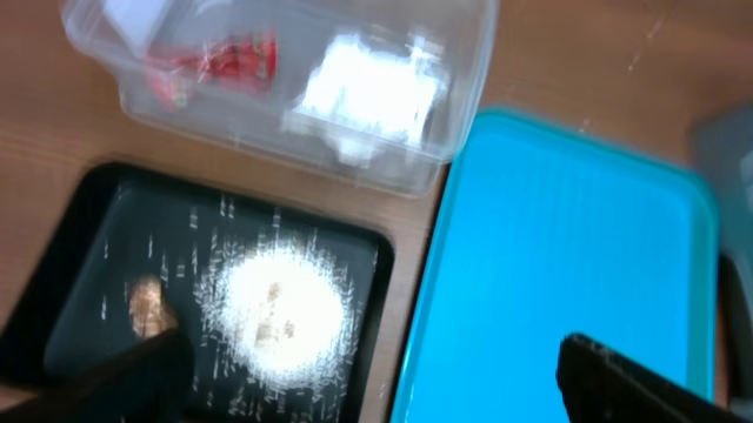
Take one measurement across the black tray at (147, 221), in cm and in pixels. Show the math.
Physical span ≈ 29.2 cm
Opposite edges: (37, 268), (374, 343)
Apparent span = √((374 − 37)² + (343 − 268)²) = 345 px
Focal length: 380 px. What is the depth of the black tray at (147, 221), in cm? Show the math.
Depth = focal length × physical span ÷ apparent span = 380 × 29.2 ÷ 345 = 32.2 cm
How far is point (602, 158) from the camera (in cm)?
42.8
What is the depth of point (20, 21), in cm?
38.0
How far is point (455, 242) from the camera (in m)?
0.385
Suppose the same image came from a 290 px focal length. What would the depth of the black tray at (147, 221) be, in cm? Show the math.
Depth = focal length × physical span ÷ apparent span = 290 × 29.2 ÷ 345 = 24.5 cm
